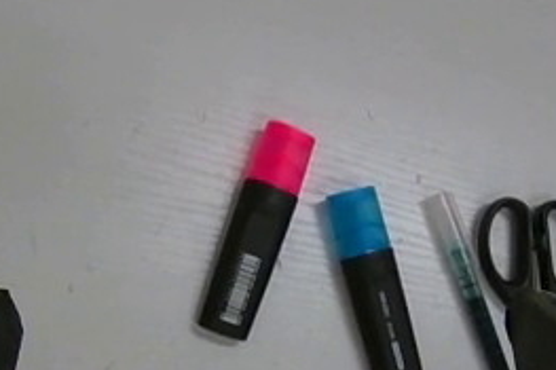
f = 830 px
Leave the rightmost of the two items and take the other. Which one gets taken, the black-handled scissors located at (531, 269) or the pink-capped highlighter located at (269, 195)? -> the pink-capped highlighter
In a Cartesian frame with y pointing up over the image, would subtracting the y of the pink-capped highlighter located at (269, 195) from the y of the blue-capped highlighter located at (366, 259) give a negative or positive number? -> negative
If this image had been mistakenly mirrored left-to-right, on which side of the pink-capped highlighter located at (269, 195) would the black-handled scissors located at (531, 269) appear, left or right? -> left
